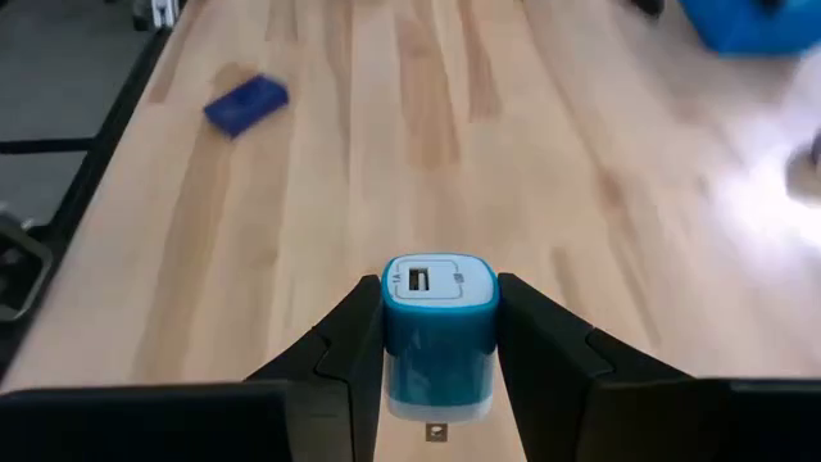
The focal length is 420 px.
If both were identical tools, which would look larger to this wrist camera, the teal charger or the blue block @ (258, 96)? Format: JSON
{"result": "the teal charger"}
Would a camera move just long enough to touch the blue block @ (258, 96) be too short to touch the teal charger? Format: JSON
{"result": "no"}
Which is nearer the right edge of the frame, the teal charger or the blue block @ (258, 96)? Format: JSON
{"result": "the teal charger"}
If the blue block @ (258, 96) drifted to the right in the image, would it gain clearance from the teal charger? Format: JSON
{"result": "no"}
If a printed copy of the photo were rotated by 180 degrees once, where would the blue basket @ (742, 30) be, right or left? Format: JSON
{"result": "left"}
